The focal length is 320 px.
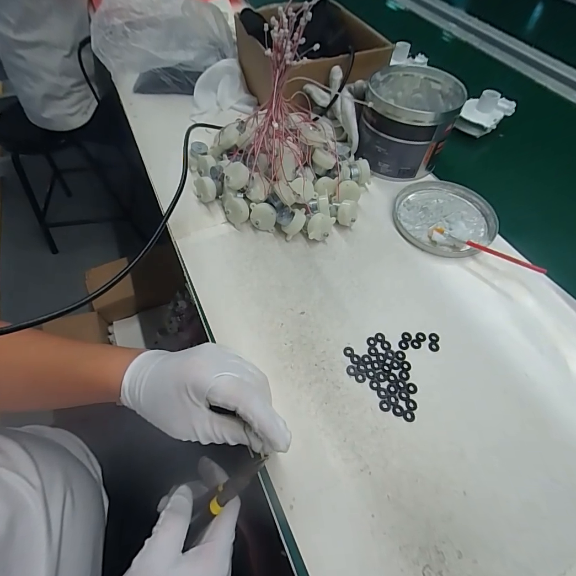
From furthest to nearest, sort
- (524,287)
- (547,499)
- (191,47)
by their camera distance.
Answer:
(191,47)
(524,287)
(547,499)

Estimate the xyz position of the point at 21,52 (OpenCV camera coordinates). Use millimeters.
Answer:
(-655, -578, 786)

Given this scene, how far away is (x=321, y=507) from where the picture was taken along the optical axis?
25.4 cm

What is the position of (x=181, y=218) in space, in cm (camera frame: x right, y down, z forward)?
(-14.1, -9.1, 42.3)

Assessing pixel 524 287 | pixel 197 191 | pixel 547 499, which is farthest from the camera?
pixel 197 191

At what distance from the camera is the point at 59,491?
306 mm

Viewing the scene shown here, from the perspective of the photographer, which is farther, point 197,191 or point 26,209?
point 26,209

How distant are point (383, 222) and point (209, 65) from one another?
0.419 metres

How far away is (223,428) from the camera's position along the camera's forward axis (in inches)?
10.01

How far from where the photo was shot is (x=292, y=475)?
26.6cm

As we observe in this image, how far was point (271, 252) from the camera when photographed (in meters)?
0.393

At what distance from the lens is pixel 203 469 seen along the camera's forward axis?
0.981 ft

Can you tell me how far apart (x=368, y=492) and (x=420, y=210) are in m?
0.347

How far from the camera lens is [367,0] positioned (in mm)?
944

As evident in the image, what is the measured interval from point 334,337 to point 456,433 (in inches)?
5.44

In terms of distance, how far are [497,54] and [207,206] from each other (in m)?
0.784

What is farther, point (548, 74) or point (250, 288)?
point (548, 74)

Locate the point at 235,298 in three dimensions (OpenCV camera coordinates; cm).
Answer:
(-5.8, 1.2, 35.5)

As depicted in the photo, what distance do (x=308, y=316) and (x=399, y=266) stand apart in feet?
0.440

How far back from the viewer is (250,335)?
33.1 cm

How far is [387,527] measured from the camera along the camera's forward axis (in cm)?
24.6

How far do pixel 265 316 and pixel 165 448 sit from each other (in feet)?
0.786

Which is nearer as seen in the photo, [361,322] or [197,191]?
[361,322]
